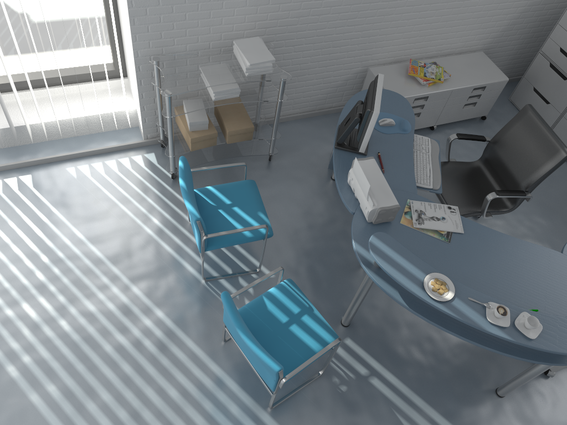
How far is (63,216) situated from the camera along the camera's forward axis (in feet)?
11.3

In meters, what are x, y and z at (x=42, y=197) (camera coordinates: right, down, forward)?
(-1.72, -0.10, 3.51)

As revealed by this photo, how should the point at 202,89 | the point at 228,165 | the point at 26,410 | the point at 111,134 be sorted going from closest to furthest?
1. the point at 26,410
2. the point at 228,165
3. the point at 202,89
4. the point at 111,134

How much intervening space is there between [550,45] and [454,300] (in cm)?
321

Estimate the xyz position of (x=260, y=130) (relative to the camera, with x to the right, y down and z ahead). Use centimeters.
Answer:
(-18, -63, 381)

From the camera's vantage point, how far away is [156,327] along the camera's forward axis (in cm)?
305

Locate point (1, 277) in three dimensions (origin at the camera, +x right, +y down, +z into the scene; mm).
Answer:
(-1785, 412, 3107)

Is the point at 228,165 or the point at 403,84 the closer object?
the point at 228,165

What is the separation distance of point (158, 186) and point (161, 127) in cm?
45

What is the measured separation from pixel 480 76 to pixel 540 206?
4.06 feet

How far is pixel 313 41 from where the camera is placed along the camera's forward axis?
3.79m

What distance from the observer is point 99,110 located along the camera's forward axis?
384 cm

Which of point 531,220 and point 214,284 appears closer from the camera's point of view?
point 214,284

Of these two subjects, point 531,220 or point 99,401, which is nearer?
point 99,401

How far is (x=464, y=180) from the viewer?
3.58 meters

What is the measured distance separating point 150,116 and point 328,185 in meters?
1.48

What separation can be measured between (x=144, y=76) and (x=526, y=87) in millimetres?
3595

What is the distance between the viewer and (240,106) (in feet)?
12.3

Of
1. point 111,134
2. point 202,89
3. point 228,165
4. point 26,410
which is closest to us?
point 26,410

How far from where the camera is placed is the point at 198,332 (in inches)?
121

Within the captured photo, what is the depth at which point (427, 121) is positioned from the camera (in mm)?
4406

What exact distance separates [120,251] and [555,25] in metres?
4.12

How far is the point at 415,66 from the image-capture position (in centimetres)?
418
